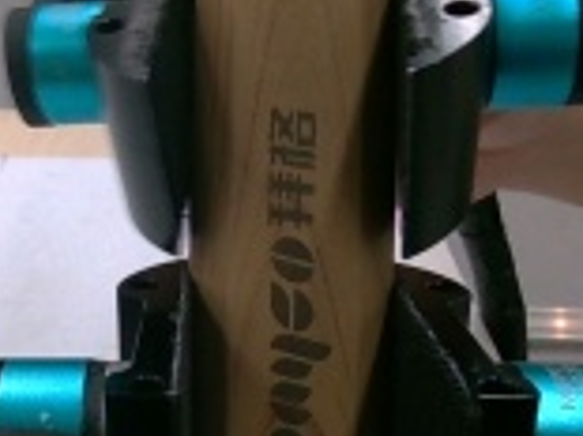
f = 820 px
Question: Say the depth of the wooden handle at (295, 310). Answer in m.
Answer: Around 0.084 meters.

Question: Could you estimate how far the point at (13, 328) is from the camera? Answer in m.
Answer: Around 0.359 meters.

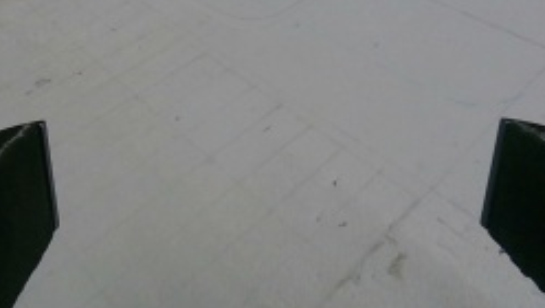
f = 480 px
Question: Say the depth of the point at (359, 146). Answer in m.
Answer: Around 0.226 meters.

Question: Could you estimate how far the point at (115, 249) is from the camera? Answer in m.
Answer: Around 0.188 meters.

